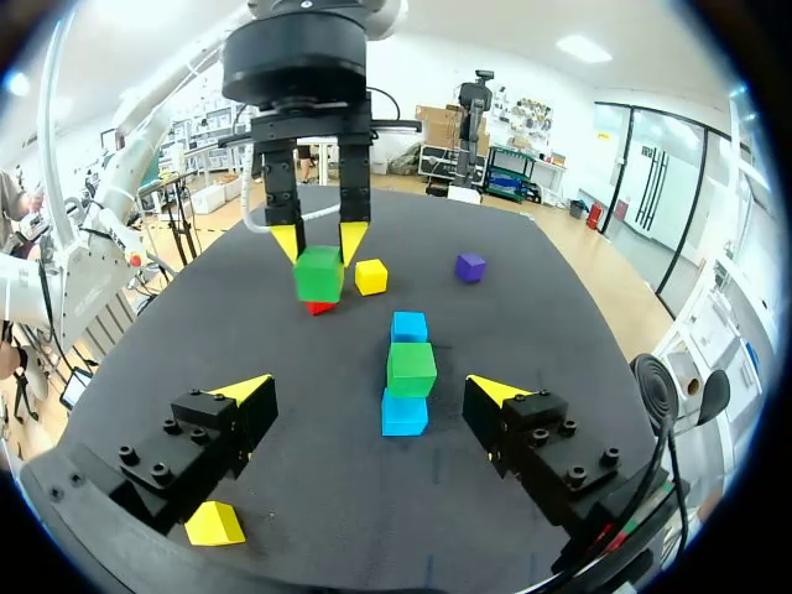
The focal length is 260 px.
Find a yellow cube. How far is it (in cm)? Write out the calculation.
Location: (369, 272)
Edges: (369, 260), (374, 293)
Span in pixels = sqrt((374 - 369)**2 + (293 - 260)**2) = 33 px
True span ~ 4.1 cm
Distance = focal length * true span / span in pixels = 260 * 4.1 / 33 = 32.3 cm
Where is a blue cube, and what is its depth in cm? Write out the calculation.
Location: (408, 327)
Edges: (391, 327), (427, 327)
Span in pixels = 427 - 391 = 36 px
True span ~ 3.3 cm
Distance = focal length * true span / span in pixels = 260 * 3.3 / 36 = 23.8 cm
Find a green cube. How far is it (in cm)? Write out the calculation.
Location: (411, 359)
Edges: (387, 370), (436, 370)
Span in pixels = 436 - 387 = 49 px
True span ~ 3.2 cm
Distance = focal length * true span / span in pixels = 260 * 3.2 / 49 = 17.0 cm
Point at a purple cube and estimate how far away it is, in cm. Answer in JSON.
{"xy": [472, 265], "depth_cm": 33.5}
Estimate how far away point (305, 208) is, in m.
0.525
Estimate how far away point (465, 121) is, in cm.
203.7
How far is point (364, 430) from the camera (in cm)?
18.4
